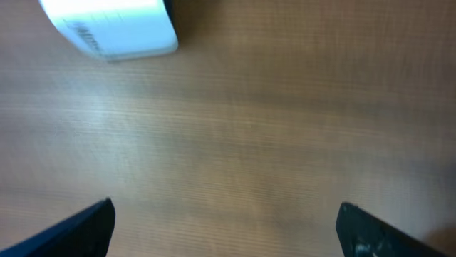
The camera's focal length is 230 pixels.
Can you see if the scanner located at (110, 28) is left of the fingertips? yep
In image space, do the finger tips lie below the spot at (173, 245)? nope
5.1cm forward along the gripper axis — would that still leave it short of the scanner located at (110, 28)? yep
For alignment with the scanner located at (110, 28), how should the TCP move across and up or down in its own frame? left 9.0cm, up 6.7cm
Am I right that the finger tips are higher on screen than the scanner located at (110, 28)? nope
